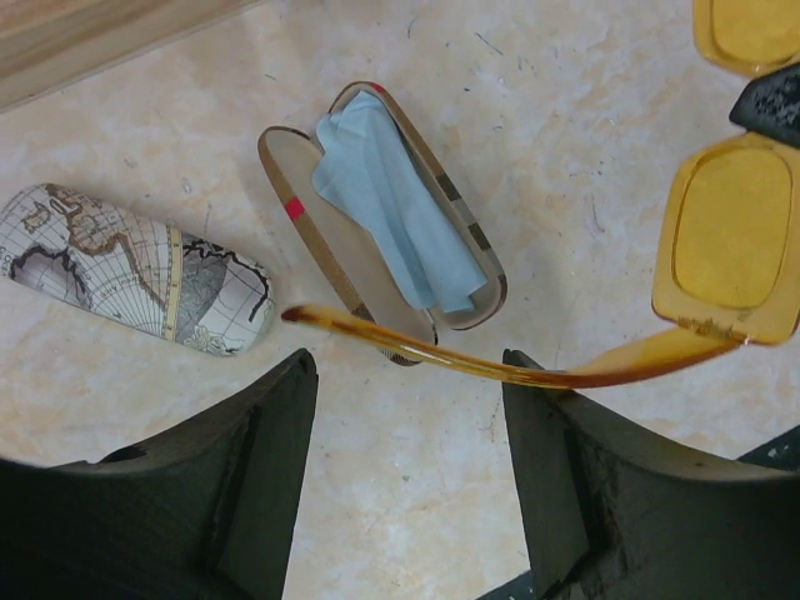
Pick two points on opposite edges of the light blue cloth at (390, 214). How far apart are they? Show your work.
True span ≈ 13.6 cm
Endpoints: (331, 115), (448, 312)
Span in pixels = sqrt((448 - 331)^2 + (312 - 115)^2) = 229 px
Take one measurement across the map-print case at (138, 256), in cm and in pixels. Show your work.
True span ≈ 5.8 cm
Endpoints: (114, 320), (152, 221)
Span in pixels = sqrt((152 - 114)^2 + (320 - 221)^2) = 106 px
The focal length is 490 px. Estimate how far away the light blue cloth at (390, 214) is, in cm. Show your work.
Depth = focal length * true span / span in pixels = 490 * 13.6 / 229 = 29.1 cm
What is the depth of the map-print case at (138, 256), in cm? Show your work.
Depth = focal length * true span / span in pixels = 490 * 5.8 / 106 = 26.8 cm
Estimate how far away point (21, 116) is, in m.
0.302
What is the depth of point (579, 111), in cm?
34.2
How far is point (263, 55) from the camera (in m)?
0.323
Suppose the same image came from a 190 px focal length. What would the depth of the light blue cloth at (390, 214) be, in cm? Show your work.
Depth = focal length * true span / span in pixels = 190 * 13.6 / 229 = 11.3 cm
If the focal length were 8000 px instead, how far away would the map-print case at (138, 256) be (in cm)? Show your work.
Depth = focal length * true span / span in pixels = 8000 * 5.8 / 106 = 437.7 cm
